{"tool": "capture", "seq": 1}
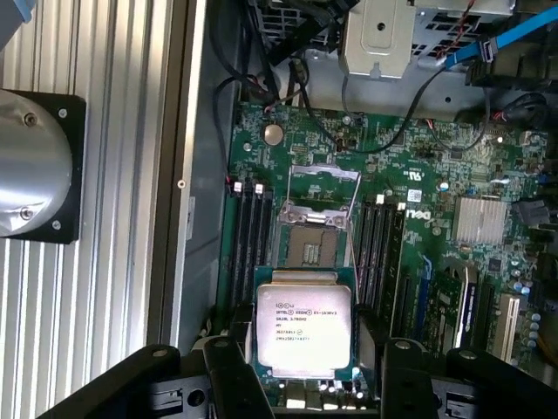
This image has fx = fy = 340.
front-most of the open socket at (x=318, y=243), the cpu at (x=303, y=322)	cpu
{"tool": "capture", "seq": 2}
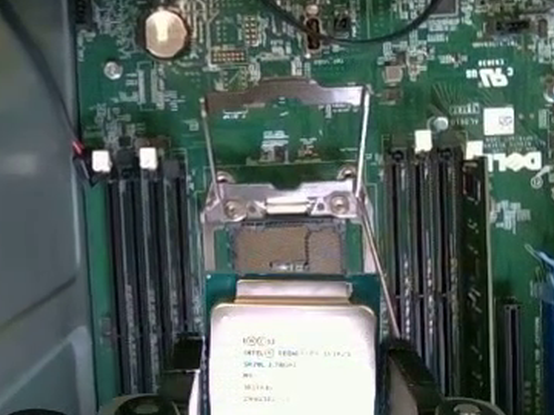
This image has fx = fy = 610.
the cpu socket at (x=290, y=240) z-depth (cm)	27.0
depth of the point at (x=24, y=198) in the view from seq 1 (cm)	32.9
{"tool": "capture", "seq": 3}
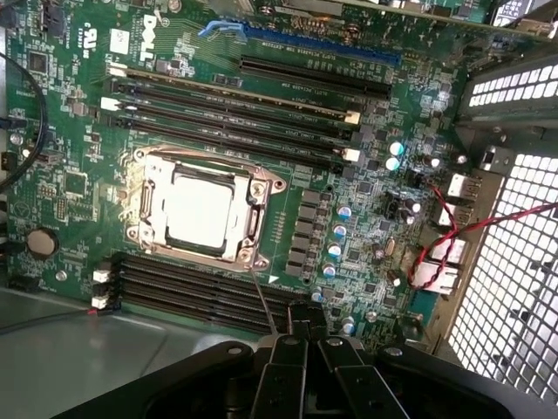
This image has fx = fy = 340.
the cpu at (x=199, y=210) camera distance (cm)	22.7
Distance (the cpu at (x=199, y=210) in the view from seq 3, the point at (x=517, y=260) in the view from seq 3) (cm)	17.9
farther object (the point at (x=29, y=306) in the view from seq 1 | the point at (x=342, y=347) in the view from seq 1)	point at (x=29, y=306) in the view from seq 1
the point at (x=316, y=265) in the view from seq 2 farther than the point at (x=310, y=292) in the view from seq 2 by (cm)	12.1
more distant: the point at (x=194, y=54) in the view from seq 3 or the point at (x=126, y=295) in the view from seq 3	point at (x=126, y=295) in the view from seq 3
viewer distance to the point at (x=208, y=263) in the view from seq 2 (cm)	27.2
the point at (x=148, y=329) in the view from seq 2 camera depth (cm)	27.5
